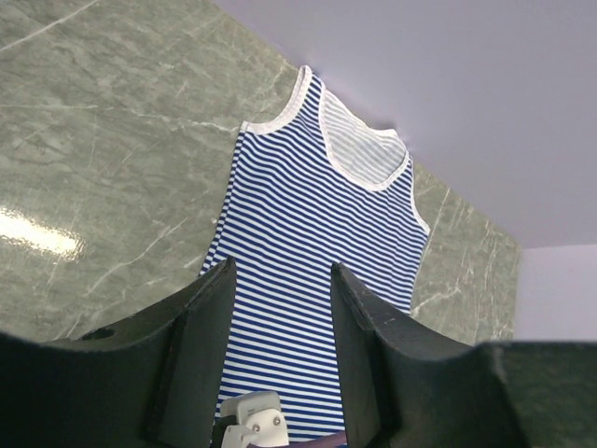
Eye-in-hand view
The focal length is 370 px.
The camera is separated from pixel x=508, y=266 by 88cm.
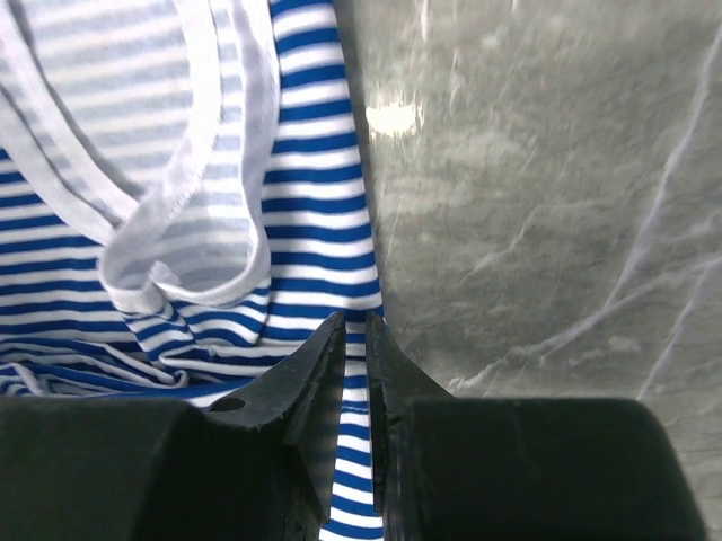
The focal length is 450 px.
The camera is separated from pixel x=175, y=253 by 16cm.
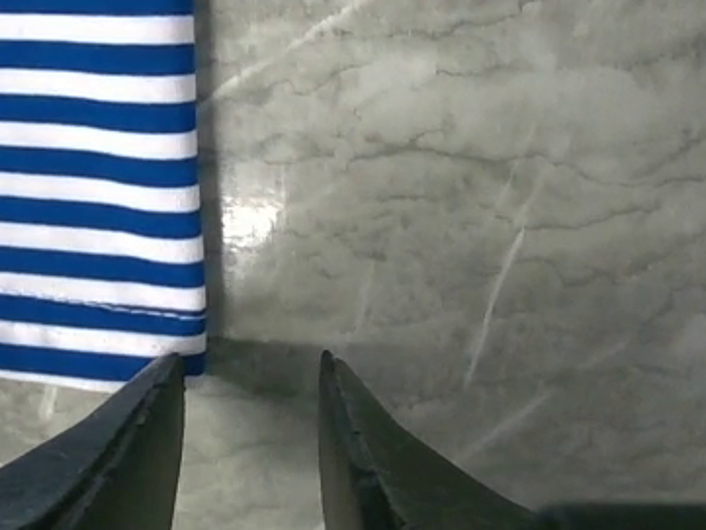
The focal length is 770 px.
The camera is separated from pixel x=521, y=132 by 13cm.
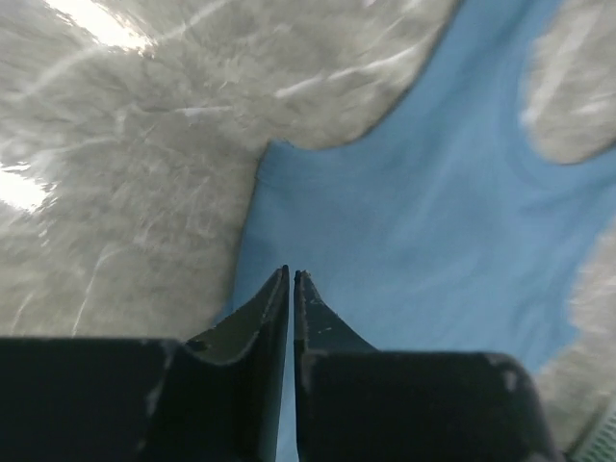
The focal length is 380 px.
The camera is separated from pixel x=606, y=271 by 38cm.
